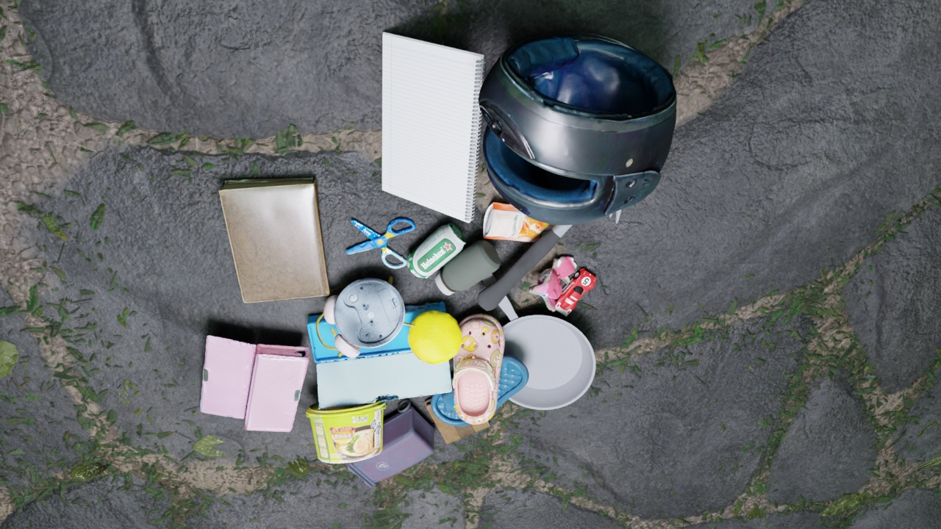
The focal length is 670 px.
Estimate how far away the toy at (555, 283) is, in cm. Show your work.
Opposite edges: (573, 257), (547, 307)
True size across the view ≈ 10.1 cm
Apparent size = sqrt((573 - 547)^2 + (307 - 257)^2) = 56 px
Depth = focal length * true size / apparent size = 670 * 10.1 / 56 = 120.8 cm
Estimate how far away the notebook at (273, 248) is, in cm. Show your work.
Opposite edges: (266, 178), (282, 300)
True size across the view ≈ 20.1 cm
Apparent size = sqrt((282 - 266)^2 + (300 - 178)^2) = 123 px
Depth = focal length * true size / apparent size = 670 * 20.1 / 123 = 109.5 cm
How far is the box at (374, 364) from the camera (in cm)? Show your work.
Opposite edges: (316, 376), (450, 363)
True size across the view ≈ 24.2 cm
Apparent size = sqrt((450 - 316)^2 + (376 - 363)^2) = 135 px
Depth = focal length * true size / apparent size = 670 * 24.2 / 135 = 120.1 cm
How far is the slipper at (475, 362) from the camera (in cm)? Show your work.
Opposite edges: (484, 314), (468, 424)
True size across the view ≈ 19.6 cm
Apparent size = sqrt((484 - 468)^2 + (424 - 314)^2) = 111 px
Depth = focal length * true size / apparent size = 670 * 19.6 / 111 = 118.3 cm
